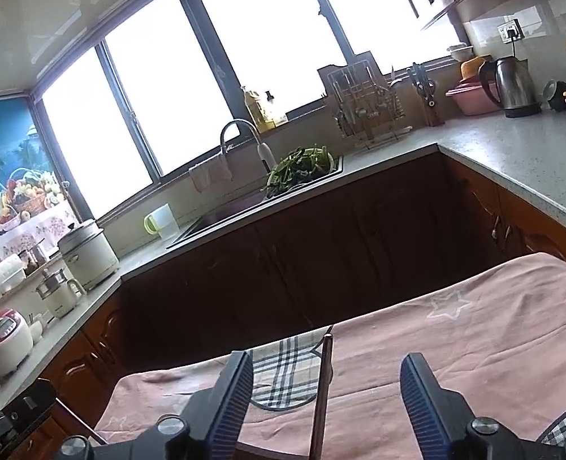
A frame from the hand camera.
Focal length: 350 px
Q1. I wonder if the spot at (414,97) is further away from the camera than the spot at (396,374). True or false?
A1. true

Q2. I wonder if the spot at (33,261) is further away from the camera than the spot at (95,147). True or false?
A2. false

Q3. I wonder if the spot at (204,231) is further away from the camera than the spot at (208,80). True or false?
A3. false

